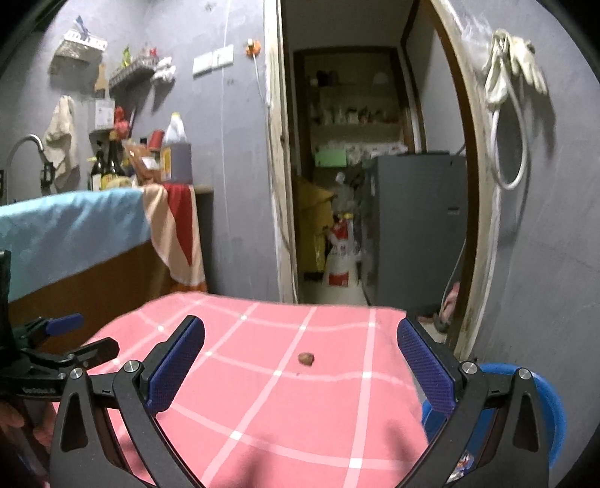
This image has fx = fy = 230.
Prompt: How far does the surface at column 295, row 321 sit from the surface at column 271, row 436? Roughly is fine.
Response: ~215 mm

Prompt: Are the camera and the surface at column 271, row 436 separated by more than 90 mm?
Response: Yep

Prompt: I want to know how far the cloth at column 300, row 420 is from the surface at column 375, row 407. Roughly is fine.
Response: ~71 mm

